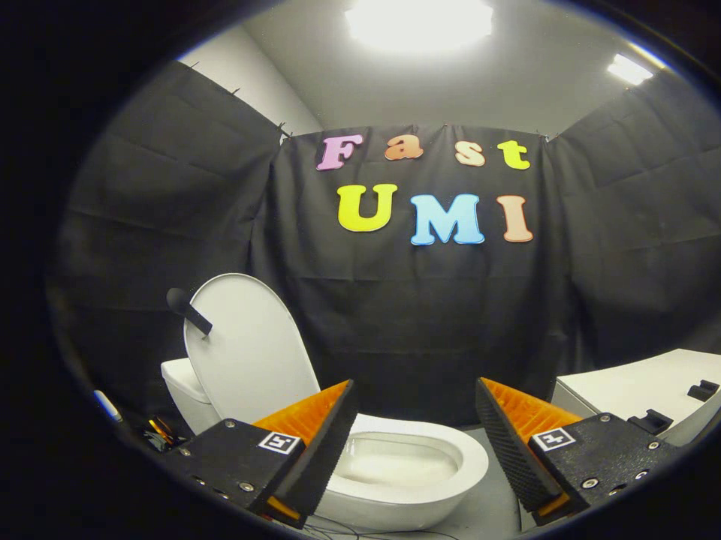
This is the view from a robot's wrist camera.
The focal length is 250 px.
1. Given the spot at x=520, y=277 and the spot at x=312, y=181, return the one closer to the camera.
The spot at x=520, y=277
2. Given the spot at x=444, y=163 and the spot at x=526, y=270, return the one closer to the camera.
The spot at x=526, y=270
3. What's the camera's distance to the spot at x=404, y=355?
111.1 centimetres
